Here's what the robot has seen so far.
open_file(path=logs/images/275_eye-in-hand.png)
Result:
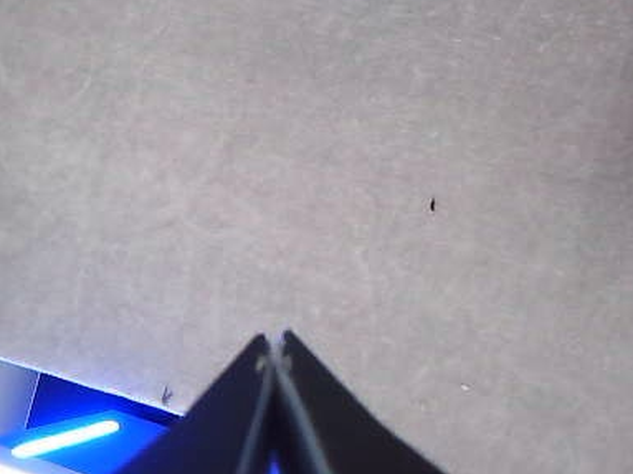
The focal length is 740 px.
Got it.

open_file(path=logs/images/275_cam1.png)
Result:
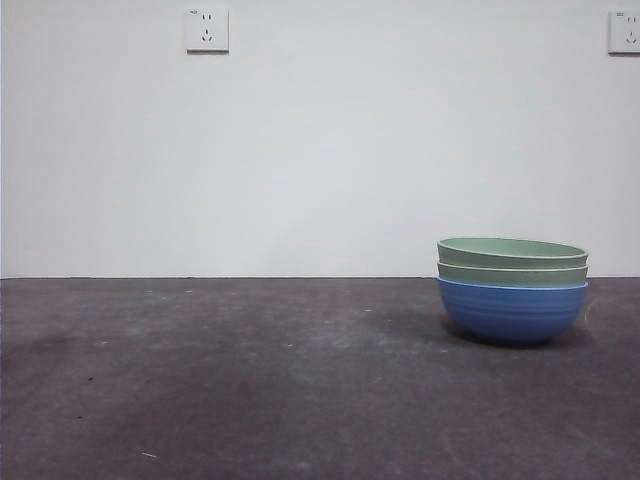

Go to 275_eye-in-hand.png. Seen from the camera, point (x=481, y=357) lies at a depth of 14 inches.
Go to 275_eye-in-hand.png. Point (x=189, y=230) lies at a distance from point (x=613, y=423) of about 9 inches.
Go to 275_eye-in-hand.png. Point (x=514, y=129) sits 14 inches from the camera.
